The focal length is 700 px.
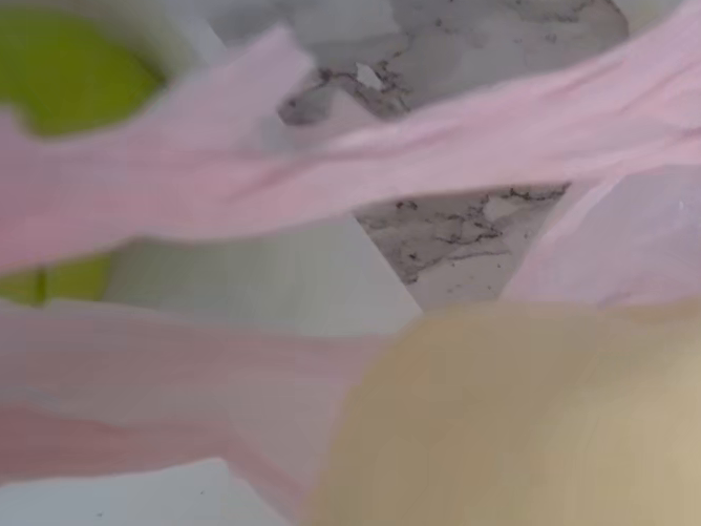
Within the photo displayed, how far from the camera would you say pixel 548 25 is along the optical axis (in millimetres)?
353

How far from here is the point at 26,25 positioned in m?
0.25

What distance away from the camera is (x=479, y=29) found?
34.7cm

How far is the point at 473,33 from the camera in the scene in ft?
1.13
